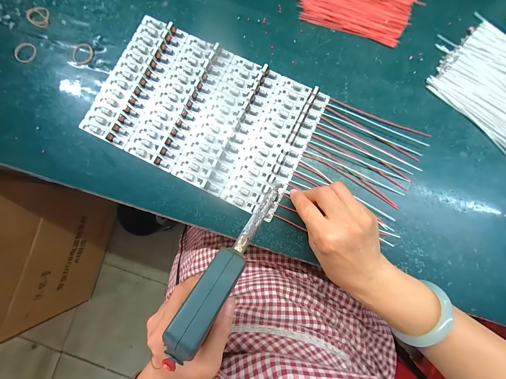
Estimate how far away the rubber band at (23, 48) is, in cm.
33.3
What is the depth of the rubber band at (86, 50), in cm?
32.7
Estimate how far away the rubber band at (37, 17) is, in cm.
33.8
